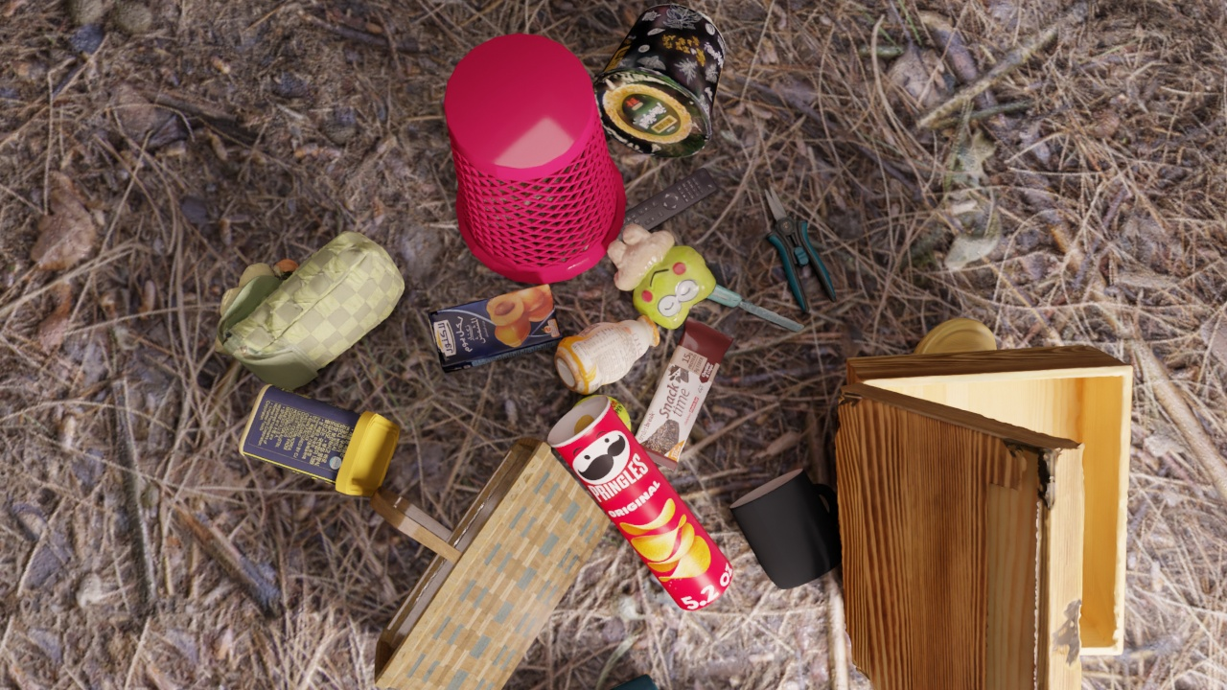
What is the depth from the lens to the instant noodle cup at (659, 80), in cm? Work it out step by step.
Edges: (659, 4), (659, 157)
True size across the view: about 16.3 cm
Size in the image = 157 - 4 = 153 px
Focal length: about 880 px
Depth = focal length * true size / size in the image = 880 * 16.3 / 153 = 93.8 cm
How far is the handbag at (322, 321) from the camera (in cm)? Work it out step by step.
Edges: (237, 361), (378, 243)
True size across the view: about 18.2 cm
Size in the image = sqrt((378 - 237)^2 + (361 - 243)^2) = 184 px
Depth = focal length * true size / size in the image = 880 * 18.2 / 184 = 87.0 cm
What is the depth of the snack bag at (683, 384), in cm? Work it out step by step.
Edges: (712, 327), (652, 459)
True size across the view: about 15.4 cm
Size in the image = sqrt((712 - 652)^2 + (459 - 327)^2) = 145 px
Depth = focal length * true size / size in the image = 880 * 15.4 / 145 = 93.5 cm
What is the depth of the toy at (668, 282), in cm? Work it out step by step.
Edges: (625, 225), (702, 300)
True size across the view: about 11.3 cm
Size in the image = sqrt((702 - 625)^2 + (300 - 225)^2) = 107 px
Depth = focal length * true size / size in the image = 880 * 11.3 / 107 = 92.9 cm
